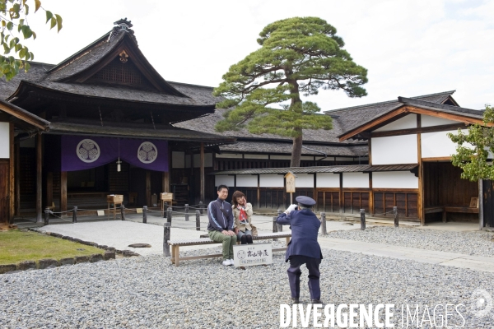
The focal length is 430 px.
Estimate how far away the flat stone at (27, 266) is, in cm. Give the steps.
Endpoints: (17, 266), (36, 263)
True size ≈ 36.8 cm
Size in pixels = √((36 - 17)² + (266 - 263)²) = 19 px
Distance from the camera = focal length × true size / size in pixels = 430 × 36.8 / 19 = 832.8 cm
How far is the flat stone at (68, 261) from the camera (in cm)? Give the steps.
Endpoints: (59, 262), (75, 260)
True size ≈ 33.3 cm
Size in pixels = √((75 - 59)² + (262 - 260)²) = 16 px
Distance from the camera = focal length × true size / size in pixels = 430 × 33.3 / 16 = 894.9 cm
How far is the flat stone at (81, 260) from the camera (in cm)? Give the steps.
Endpoints: (75, 259), (89, 258)
True size ≈ 29.8 cm
Size in pixels = √((89 - 75)² + (259 - 258)²) = 14 px
Distance from the camera = focal length × true size / size in pixels = 430 × 29.8 / 14 = 915.3 cm
